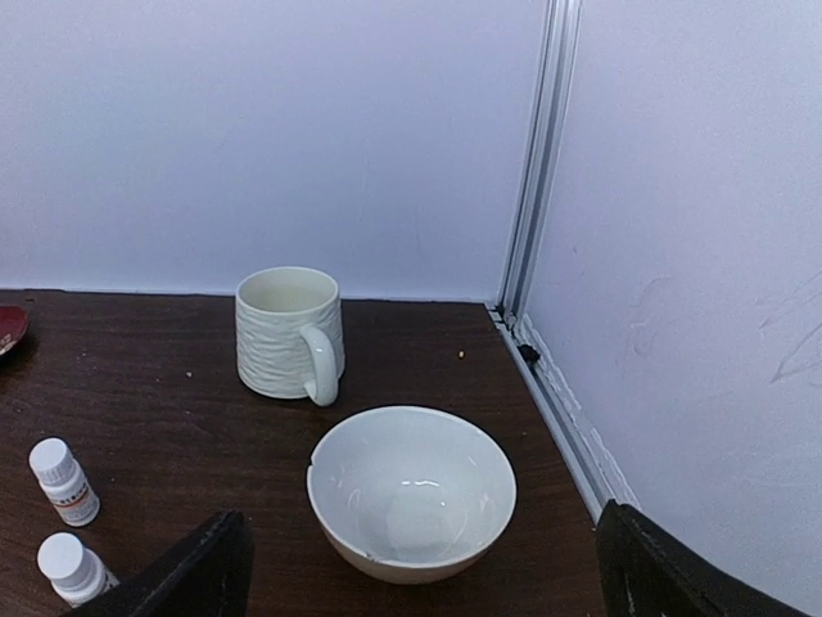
Query: To center the gripper on the cap located at 55,472, go left or right?
Result: left
Query: How much do the fingers need to go left or right to get in line with the bowl located at 412,489?
Result: 0.2 in to the left
